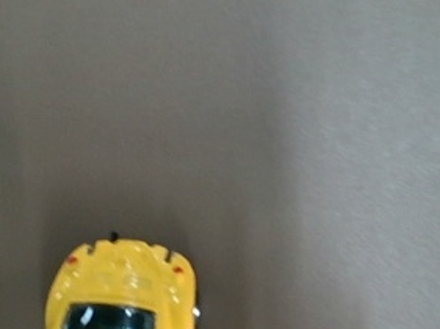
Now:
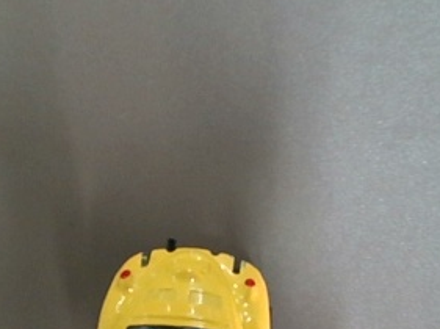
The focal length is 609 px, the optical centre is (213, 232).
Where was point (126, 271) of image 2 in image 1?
moved
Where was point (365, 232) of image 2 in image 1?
out of view
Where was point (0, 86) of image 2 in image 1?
out of view
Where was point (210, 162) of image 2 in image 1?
out of view
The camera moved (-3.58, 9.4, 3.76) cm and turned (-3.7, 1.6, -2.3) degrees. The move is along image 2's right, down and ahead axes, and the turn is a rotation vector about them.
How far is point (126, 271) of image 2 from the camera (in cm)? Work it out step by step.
Match in image 1: it moved, so can't triangulate
Estimated depth ~ 16.1 cm
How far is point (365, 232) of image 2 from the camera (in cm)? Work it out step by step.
Match in image 1: out of view, so can't triangulate
Estimated depth ~ 17.5 cm
